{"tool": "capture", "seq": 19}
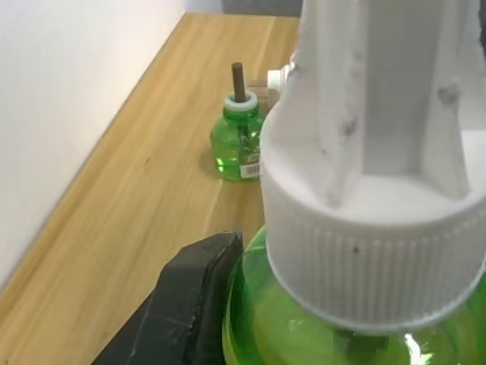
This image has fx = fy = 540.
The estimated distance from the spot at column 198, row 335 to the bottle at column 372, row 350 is 2.1cm.
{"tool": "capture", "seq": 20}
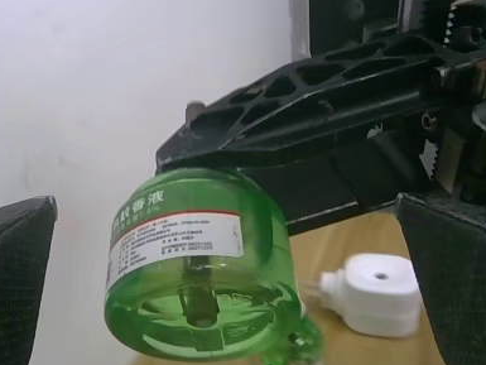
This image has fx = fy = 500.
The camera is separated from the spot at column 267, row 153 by 11.4cm.
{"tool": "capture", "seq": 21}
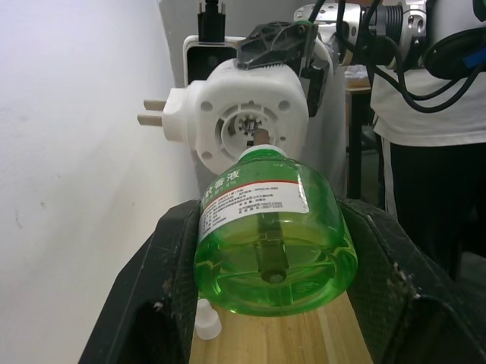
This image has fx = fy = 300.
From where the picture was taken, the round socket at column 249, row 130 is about 14.6cm away.
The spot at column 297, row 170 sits 8.1cm from the camera.
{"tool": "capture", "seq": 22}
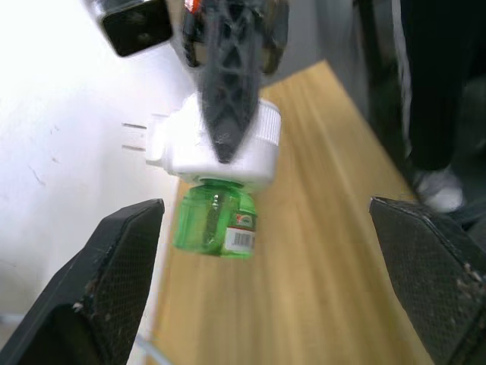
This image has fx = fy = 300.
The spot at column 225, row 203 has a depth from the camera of 11.4cm.
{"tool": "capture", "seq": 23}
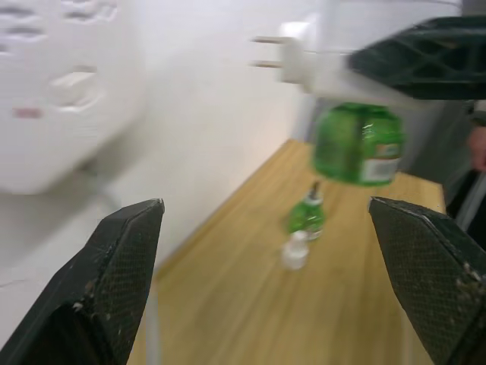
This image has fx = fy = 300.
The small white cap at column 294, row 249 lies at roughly 36.8cm from the camera.
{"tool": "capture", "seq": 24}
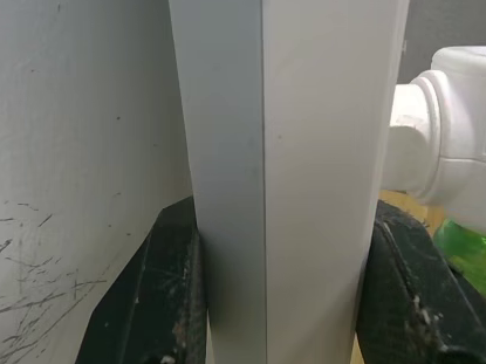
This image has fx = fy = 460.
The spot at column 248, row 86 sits 6.0cm from the camera.
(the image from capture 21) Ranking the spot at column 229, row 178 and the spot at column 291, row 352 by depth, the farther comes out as the spot at column 291, row 352.
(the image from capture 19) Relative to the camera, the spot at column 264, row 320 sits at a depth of 6.9cm.
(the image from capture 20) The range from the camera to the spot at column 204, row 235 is 10.5cm.
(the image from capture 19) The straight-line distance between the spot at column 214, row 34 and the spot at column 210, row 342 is 56.6cm.
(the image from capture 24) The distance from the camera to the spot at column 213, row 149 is 6.6cm.
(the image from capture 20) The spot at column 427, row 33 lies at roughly 13.1cm from the camera.
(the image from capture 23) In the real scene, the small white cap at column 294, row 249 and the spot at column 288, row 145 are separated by 32.2cm, point to point.
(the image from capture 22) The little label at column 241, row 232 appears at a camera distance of 11.6cm.
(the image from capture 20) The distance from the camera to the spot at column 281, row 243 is 11.3cm.
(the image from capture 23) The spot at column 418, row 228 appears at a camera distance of 7.5cm.
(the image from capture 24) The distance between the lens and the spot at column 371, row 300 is 7.6cm.
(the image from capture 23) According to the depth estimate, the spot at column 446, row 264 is 6.5cm from the camera.
